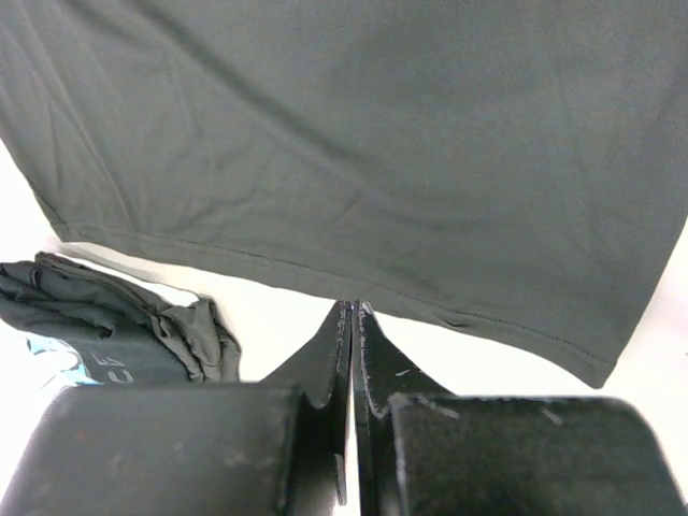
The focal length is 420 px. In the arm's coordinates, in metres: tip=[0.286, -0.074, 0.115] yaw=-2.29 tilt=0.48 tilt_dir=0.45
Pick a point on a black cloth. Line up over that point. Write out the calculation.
Black cloth: at (462, 166)
Going straight down, the gripper lands at: (436, 185)
Gap right in the image ≈ 0.011 m
Gap up in the image ≈ 0.013 m
Image right, in the arm's axes = (cos(yaw), sin(yaw)) = (cos(-2.29), sin(-2.29)) = (-0.659, -0.752)
Image up, in the arm's axes = (-sin(yaw), cos(yaw)) = (0.752, -0.659)
Move = gap right × image right + gap up × image up = 0.011 × (-0.659, -0.752) + 0.013 × (0.752, -0.659) = (0.003, -0.017) m
Target = tip + move = (0.286, -0.074) + (0.003, -0.017) = (0.289, -0.091) m
Length of the move = √(0.003² + (-0.017)²) = 0.017 m
Lined up already (within 0.02 m)? 0.017 < 0.02, so yes
